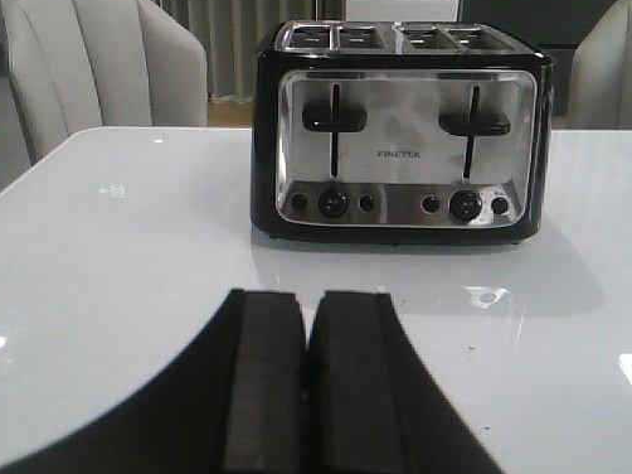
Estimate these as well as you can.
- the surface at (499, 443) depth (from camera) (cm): 36
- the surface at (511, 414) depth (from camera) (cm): 38
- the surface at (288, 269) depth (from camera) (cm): 55
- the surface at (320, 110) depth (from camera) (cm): 52
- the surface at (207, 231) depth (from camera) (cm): 61
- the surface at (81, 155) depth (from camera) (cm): 83
